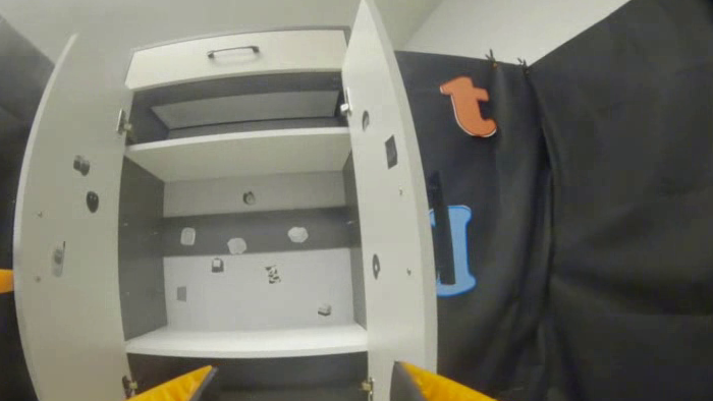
(1) Any open cabinet in view? (yes/no)
Solution: yes
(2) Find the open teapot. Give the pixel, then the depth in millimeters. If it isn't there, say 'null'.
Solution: null
(3) Give an estimate of the distance between the surface at column 522, row 302 and the surface at column 565, row 136. In millimeters, please.
Solution: 627
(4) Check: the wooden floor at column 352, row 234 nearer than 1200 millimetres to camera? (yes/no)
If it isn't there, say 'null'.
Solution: null
